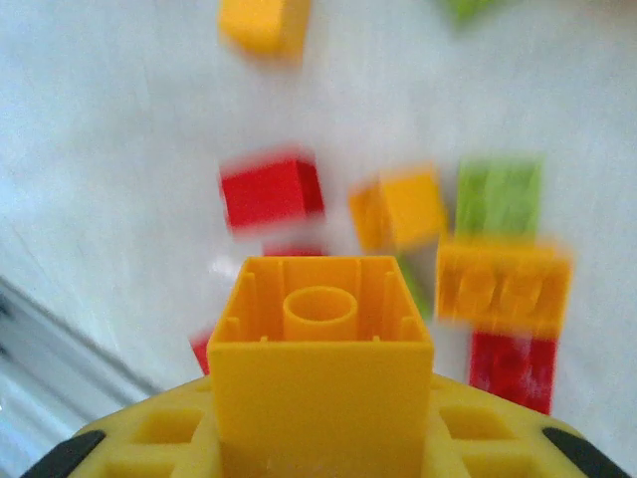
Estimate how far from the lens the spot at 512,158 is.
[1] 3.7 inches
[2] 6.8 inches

[2] 6.8 inches

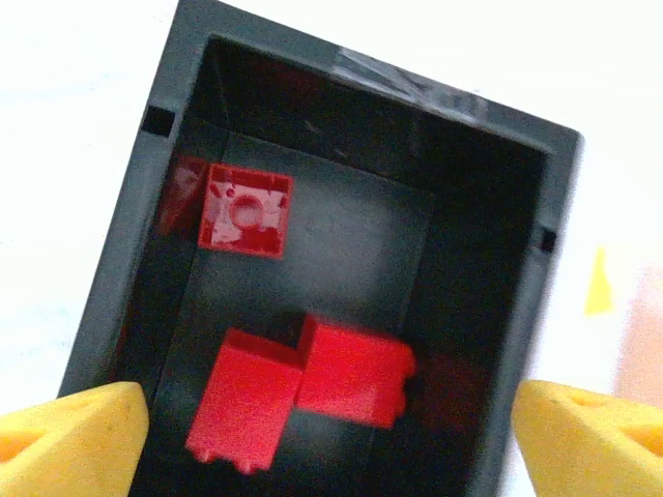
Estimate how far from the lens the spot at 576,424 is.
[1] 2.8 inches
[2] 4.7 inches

[1] 2.8 inches

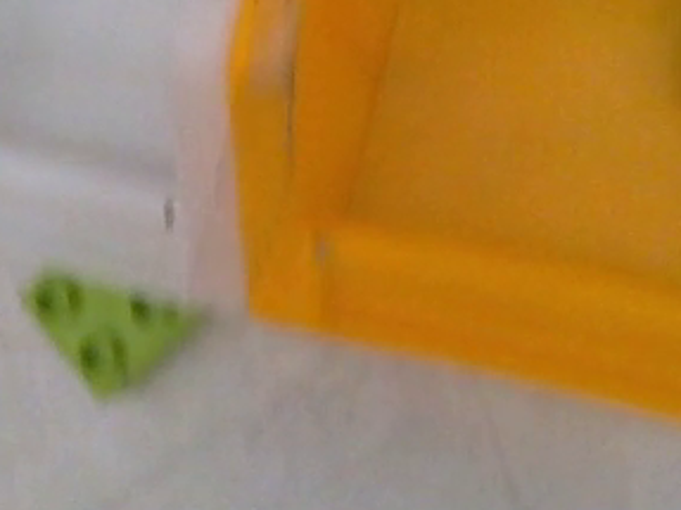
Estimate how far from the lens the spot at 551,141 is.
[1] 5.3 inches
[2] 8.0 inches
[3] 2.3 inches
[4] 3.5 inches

[2] 8.0 inches

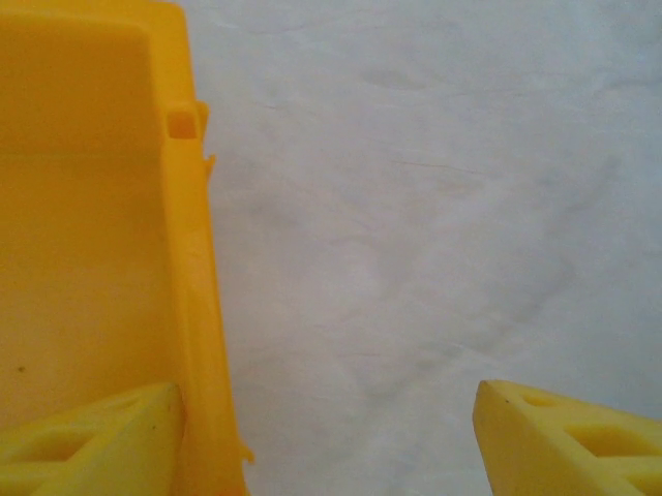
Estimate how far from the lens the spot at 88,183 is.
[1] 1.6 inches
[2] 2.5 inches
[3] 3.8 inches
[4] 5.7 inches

[4] 5.7 inches

